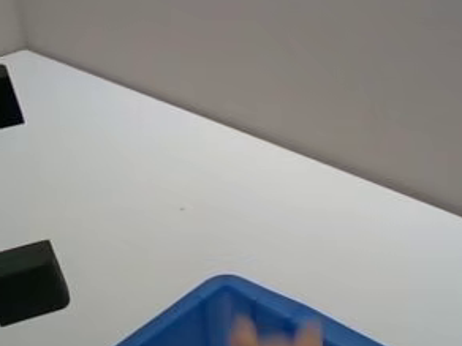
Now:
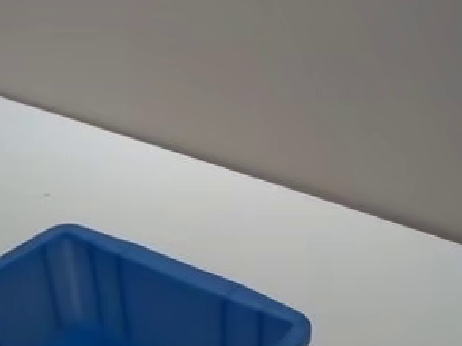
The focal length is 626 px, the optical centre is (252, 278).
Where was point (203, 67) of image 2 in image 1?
[359, 71]
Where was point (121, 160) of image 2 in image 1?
[259, 169]
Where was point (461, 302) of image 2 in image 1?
out of view
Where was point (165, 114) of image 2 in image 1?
[308, 119]
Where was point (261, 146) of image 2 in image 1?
[420, 162]
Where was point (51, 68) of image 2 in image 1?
[184, 62]
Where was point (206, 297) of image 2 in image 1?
out of view
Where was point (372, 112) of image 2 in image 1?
out of view
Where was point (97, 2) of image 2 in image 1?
out of view
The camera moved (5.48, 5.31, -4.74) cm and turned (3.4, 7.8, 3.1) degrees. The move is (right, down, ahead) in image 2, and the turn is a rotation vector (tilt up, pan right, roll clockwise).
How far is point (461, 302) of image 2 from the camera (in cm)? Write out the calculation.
Match in image 1: out of view, so can't triangulate
Depth by eye: about 45.3 cm
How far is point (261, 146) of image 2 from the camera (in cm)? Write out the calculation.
Match in image 1: (420, 162)
Lens distortion: small
Without the rotation = (420, 162) rotated by (-3.4, -7.8, -3.1) degrees = (325, 196)
Shift in x = 325 - 261 = 64 px
Pixels from centre = 325 - 252 = 73 px
Depth = (focal length * move right - pixels from centre * move ahead) / shift = (626 * 5.48 - 73 * (-4.74)) / 64 = (3430.48 - (-346.02)) / 64 = 3776.5 / 64 = 59.0 cm
